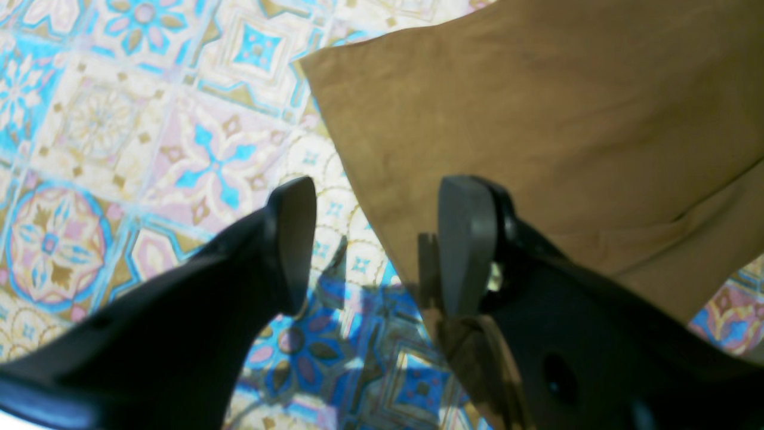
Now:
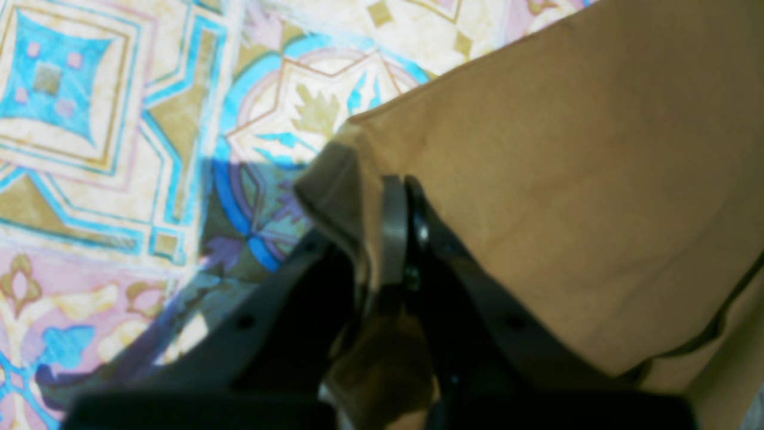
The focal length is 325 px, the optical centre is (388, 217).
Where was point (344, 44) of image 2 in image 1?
[371, 33]
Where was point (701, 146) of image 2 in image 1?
[611, 70]
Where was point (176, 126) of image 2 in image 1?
[300, 68]
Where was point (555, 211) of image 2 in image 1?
[494, 108]
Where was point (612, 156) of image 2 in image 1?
[533, 77]
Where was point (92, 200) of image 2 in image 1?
[266, 96]
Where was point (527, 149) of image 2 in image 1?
[470, 74]
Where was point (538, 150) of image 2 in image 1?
[477, 74]
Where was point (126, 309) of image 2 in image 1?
[269, 142]
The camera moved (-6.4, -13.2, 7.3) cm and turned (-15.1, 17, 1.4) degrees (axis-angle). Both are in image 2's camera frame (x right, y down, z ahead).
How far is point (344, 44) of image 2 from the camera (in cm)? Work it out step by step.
In image 1: (371, 33)
Lens distortion: small
Corrected for the turn = (371, 33) rotated by (15.1, -17, -1.4) degrees = (245, -124)
Disparity in y = -124 - 44 = -168 px
Pixels from centre = -124 - 217 = -341 px
Depth = (focal length * move down - pixels from centre * move ahead) / disparity = (325 * (-13.2) - (-341) * 7.3) / (-168) = (-4290 - (-2489.3)) / (-168) = -1800.7 / (-168) = 10.7 cm
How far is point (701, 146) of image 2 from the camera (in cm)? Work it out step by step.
In image 1: (611, 70)
Lens distortion: small
Corrected for the turn = (611, 70) rotated by (15.1, -17, -1.4) degrees = (508, -21)
Disparity in x = 508 - 701 = -193 px
Pixels from centre = 508 - 388 = 120 px
Depth = (focal length * move right - pixels from centre * move ahead) / disparity = (325 * (-6.4) - 120 * 7.3) / (-193) = (-2080 - 876) / (-193) = -2956 / (-193) = 15.3 cm
